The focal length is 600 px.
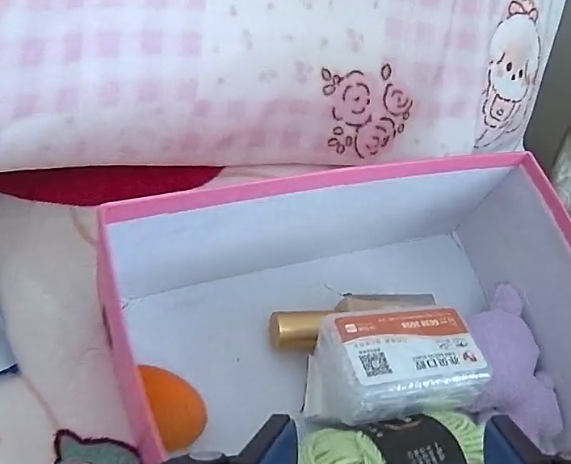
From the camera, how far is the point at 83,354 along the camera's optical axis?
344mm

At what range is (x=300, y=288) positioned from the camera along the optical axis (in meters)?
0.408

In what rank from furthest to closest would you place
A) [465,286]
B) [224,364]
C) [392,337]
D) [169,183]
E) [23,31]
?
[465,286]
[169,183]
[224,364]
[392,337]
[23,31]

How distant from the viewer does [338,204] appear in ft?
1.187

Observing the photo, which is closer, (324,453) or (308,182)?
(324,453)

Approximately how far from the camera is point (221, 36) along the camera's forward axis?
14.36 inches

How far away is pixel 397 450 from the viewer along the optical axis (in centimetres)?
28.8

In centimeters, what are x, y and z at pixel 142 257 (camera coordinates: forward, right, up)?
(33.0, -8.0, -1.3)

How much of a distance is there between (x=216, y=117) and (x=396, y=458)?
23.7cm

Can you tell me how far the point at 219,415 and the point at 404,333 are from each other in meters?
0.121

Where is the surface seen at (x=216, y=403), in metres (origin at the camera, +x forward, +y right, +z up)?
(0.351, -0.044, -0.101)

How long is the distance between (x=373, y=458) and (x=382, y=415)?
1.41 inches

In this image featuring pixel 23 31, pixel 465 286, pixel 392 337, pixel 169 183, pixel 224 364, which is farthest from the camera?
pixel 465 286

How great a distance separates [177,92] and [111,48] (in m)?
0.055

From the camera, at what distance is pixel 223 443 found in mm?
338

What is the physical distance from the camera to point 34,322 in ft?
1.126

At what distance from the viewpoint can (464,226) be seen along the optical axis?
18.05 inches

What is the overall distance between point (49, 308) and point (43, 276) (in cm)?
2.1

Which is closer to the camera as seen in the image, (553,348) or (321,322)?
(321,322)

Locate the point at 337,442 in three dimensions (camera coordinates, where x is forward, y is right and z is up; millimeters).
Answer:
(294, 25, -107)

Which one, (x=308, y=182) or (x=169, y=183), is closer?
(x=308, y=182)

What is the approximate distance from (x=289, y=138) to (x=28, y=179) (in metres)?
0.186

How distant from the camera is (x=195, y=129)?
38.7 centimetres
